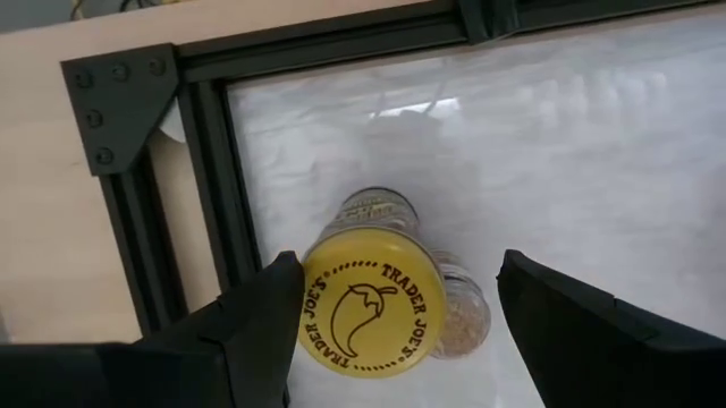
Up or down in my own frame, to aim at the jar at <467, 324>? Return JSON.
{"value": "down"}
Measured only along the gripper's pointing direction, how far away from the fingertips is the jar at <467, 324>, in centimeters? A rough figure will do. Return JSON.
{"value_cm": 4}
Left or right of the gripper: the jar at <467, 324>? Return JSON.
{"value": "right"}
